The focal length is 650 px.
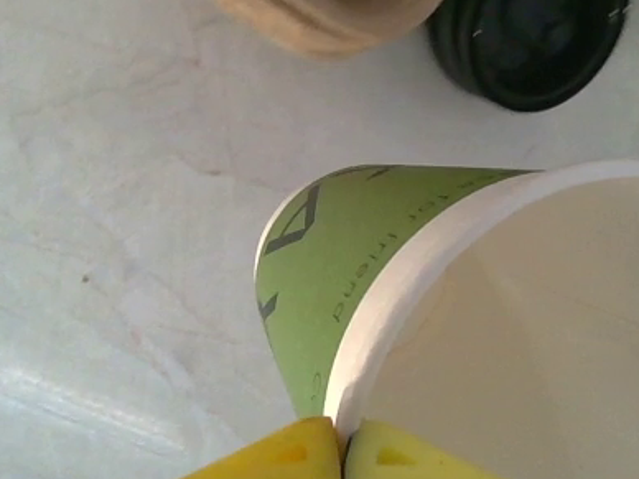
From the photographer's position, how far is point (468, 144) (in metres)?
0.355

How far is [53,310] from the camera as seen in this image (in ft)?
1.041

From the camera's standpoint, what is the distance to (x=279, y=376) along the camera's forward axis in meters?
0.351

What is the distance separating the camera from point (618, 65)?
0.370 m

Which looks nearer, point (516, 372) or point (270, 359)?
point (516, 372)

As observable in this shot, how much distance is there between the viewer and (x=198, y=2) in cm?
30.9

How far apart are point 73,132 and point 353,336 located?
0.830 ft

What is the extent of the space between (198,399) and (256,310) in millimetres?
55

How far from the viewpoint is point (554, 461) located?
5.84 inches

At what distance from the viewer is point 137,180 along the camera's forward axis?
0.316m

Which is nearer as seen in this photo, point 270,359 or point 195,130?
point 195,130

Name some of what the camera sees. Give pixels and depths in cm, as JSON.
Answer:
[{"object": "lidless cup", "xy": [562, 359], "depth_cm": 15.4}, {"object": "loose lid", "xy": [531, 10], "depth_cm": 30.6}]

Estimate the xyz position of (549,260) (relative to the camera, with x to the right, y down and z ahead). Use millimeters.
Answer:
(53, 5, 150)

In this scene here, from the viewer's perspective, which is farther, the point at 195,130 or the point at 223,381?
the point at 223,381

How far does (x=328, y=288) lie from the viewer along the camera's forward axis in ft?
0.373

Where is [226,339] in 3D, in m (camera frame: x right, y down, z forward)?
(-0.048, 0.052, 0.341)

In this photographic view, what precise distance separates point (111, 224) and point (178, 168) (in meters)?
0.042

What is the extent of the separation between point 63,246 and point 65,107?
6.6 cm
